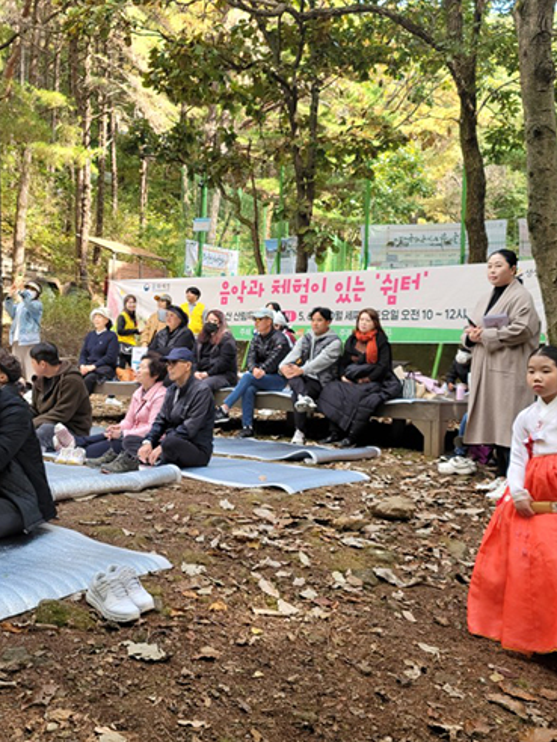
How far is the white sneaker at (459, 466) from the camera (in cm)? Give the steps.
Edges: (436, 465), (475, 465)
Physical size across the line of sight ≈ 34.9 cm
Size in the image = 475 - 436 = 39 px
Focal length ≈ 820 px
Distance from the camera = focal length · physical size / size in the image = 820 · 34.9 / 39 = 733.8 cm
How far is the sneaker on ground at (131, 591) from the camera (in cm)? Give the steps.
Edges: (116, 566), (152, 611)
Physical size across the line of sight ≈ 27.8 cm
Size in the image = √((152 - 116)² + (611 - 566)²) = 58 px
Distance from the camera = focal length · physical size / size in the image = 820 · 27.8 / 58 = 393.0 cm
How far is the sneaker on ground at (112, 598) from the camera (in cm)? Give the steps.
Edges: (100, 572), (129, 623)
Physical size across the line of sight ≈ 27.6 cm
Size in the image = √((129 - 100)² + (623 - 572)²) = 59 px
Distance from the camera = focal length · physical size / size in the image = 820 · 27.6 / 59 = 383.6 cm
